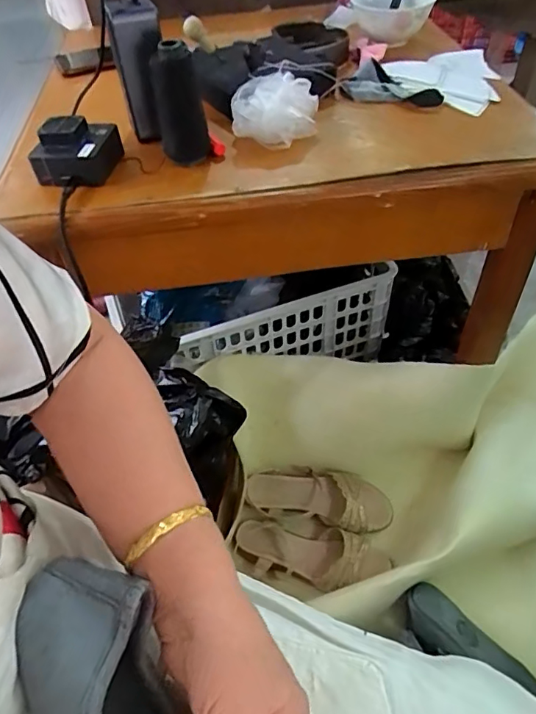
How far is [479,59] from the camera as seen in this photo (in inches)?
28.80

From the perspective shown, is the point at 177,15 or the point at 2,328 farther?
the point at 177,15

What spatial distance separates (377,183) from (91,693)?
0.47 m

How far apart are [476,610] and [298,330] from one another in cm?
50.7

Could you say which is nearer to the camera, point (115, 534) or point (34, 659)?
point (34, 659)

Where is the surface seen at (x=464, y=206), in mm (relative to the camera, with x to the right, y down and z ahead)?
(205, -158, 524)

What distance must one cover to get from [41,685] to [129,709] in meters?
0.08

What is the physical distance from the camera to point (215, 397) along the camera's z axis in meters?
0.61

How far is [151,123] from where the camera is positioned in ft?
1.85

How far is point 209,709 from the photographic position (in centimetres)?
26.3

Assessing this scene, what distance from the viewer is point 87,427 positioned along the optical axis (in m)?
0.33

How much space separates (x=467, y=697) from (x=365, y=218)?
42.0 cm

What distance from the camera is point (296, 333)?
35.55 inches

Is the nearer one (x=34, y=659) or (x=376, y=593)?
(x=34, y=659)

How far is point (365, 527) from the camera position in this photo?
83.4 centimetres

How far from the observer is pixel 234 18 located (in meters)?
0.97

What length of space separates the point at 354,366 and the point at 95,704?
0.67 m

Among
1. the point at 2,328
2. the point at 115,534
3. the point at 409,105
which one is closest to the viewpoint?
the point at 2,328

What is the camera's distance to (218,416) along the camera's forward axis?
24.55 inches

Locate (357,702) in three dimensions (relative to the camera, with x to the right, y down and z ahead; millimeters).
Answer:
(58, 222, 331)

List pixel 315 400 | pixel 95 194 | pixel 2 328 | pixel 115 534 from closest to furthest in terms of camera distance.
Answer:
pixel 2 328
pixel 115 534
pixel 95 194
pixel 315 400

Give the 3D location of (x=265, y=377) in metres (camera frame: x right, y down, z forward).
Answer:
(-0.003, 0.035, 0.902)

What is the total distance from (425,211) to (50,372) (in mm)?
406
